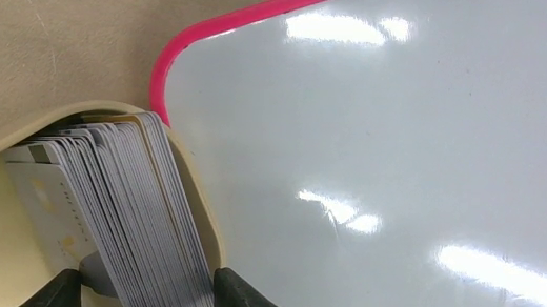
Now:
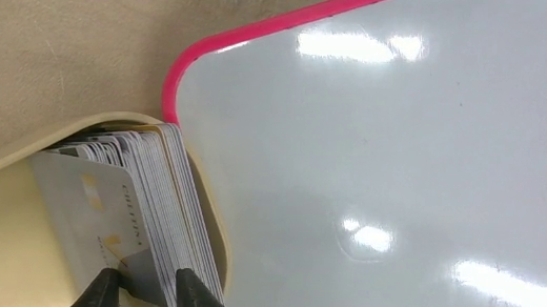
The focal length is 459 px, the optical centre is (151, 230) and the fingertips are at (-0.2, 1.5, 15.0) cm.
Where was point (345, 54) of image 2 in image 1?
[346, 38]
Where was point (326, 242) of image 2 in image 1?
[323, 237]
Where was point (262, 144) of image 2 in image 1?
[257, 134]
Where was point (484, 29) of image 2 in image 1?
[488, 16]
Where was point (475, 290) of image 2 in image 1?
[484, 289]
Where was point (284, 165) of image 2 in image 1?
[279, 156]
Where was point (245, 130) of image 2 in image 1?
[240, 119]
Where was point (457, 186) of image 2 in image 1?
[461, 179]
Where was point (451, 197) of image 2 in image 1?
[456, 190]
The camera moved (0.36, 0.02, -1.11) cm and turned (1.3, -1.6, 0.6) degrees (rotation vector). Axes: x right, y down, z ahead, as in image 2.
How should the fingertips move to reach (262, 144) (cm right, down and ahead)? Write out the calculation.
Match in image 1: (257, 134)
Lens distortion: small
Without the rotation = (257, 134) rotated by (-1.3, 1.6, -0.6) degrees = (269, 143)
Disparity in x = 269 − 262 = 7 px, too small to triangulate
Depth by eye ≈ 19.8 cm
Right of the camera = (x − centre x) × depth ÷ focal length = (262 − 151) × 19.8 ÷ 459 = 4.8 cm
Down from the camera = (y − centre y) × depth ÷ focal length = (144 − 230) × 19.8 ÷ 459 = -3.7 cm
From the fingertips = (right, down, depth) − fingertips = (4.8, -3.7, 19.8) − (-0.2, 1.5, 15.0) = (5.0, -5.2, 4.8) cm
Between the fingers? no
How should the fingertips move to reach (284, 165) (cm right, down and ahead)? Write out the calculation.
Match in image 1: (279, 156)
Lens distortion: small
Without the rotation = (279, 156) rotated by (-1.3, 1.6, -0.6) degrees = (292, 165)
Disparity in x = 292 − 284 = 8 px, too small to triangulate
Depth by eye ≈ 19.9 cm
Right of the camera = (x − centre x) × depth ÷ focal length = (284 − 151) × 19.9 ÷ 459 = 5.8 cm
Down from the camera = (y − centre y) × depth ÷ focal length = (165 − 230) × 19.9 ÷ 459 = -2.8 cm
From the fingertips = (right, down, depth) − fingertips = (5.8, -2.8, 19.9) − (-0.2, 1.5, 15.0) = (6.0, -4.3, 4.9) cm
Between the fingers? no
